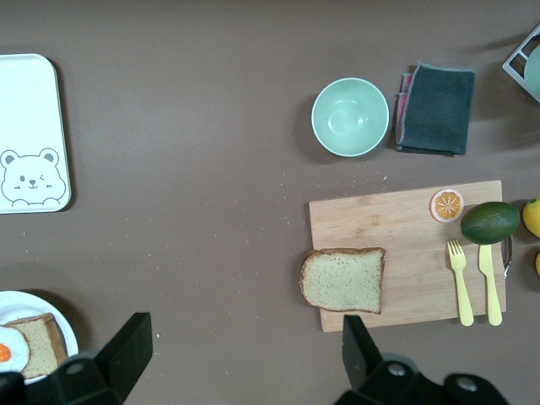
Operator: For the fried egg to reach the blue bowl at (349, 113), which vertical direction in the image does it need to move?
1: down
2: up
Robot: 2: up
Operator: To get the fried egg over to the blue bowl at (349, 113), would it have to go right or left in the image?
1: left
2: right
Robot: 2: right
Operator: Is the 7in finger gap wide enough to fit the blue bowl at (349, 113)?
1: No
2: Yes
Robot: 2: Yes
